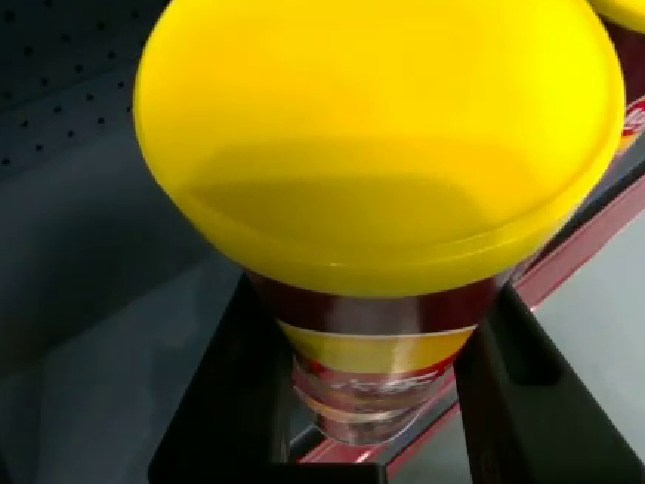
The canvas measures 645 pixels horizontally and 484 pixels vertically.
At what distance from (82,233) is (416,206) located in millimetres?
361

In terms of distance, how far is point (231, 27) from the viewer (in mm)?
64

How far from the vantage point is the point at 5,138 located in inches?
14.02

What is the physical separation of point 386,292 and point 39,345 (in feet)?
1.06

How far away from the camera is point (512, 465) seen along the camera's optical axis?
67 millimetres

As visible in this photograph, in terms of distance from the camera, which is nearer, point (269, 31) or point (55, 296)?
point (269, 31)

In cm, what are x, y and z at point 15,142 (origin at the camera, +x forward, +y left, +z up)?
(36.3, 22.5, 7.2)

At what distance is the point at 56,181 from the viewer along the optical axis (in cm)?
38.8

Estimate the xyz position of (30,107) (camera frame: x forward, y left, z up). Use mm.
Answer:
(353, 208, 96)

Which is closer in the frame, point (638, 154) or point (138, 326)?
point (138, 326)

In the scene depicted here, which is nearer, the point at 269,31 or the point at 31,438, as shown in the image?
the point at 269,31

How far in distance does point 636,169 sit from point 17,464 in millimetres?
498

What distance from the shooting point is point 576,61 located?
6.1 centimetres

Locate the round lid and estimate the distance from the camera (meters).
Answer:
[375,130], 0.056 meters

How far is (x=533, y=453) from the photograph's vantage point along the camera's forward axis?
0.06m

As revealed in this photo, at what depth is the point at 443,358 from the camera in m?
0.08

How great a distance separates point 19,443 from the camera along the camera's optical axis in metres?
0.28
